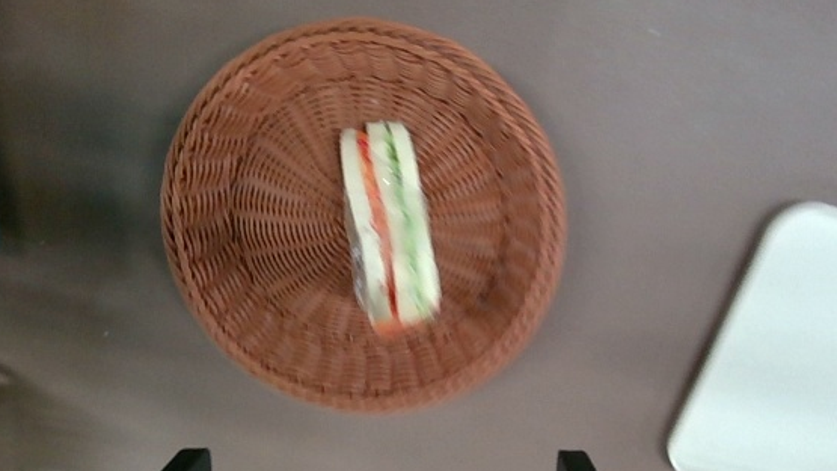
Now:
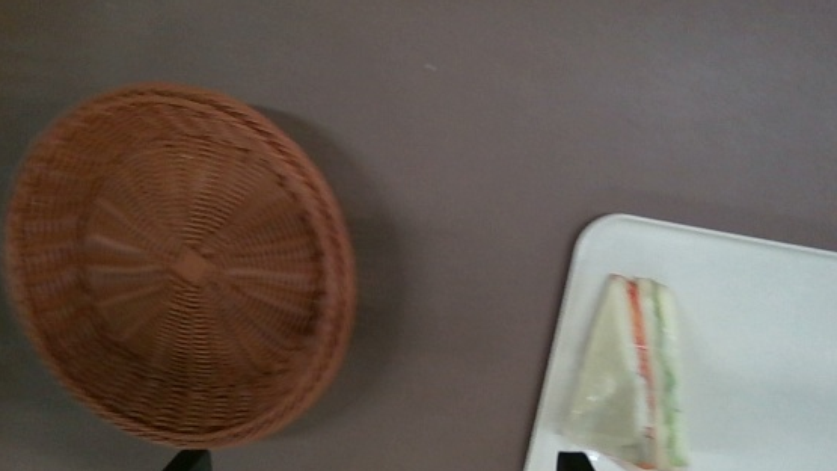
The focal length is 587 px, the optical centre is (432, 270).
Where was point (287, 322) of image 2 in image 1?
[459, 286]
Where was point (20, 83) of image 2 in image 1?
out of view
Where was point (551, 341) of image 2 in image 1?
[719, 321]
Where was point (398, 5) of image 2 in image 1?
out of view
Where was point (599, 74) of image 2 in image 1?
[826, 58]
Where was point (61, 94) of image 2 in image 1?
[226, 15]
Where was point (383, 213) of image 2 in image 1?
[575, 181]
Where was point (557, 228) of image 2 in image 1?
[749, 212]
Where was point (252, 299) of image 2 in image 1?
hidden
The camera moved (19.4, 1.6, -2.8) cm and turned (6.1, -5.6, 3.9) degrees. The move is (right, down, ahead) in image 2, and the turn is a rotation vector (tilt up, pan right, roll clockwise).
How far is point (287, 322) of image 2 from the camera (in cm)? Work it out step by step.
Same point in image 1: (459, 286)
Lens distortion: small
Corrected for the turn = (459, 286) rotated by (-6.1, 5.6, -3.9) degrees = (521, 346)
Shift in x = 521 − 287 = 234 px
Pixels from centre = 521 − 432 = 89 px
Depth = (focal length × move right − pixels from centre × move ahead) ÷ shift = (587 × 19.4 − 89 × (-2.8)) ÷ 234 = (11387.8 − (-249.2)) ÷ 234 = 11637 ÷ 234 = 49.7 cm
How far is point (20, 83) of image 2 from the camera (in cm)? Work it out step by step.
Same point in image 1: out of view, so can't triangulate
Estimated depth ≈ 49.3 cm
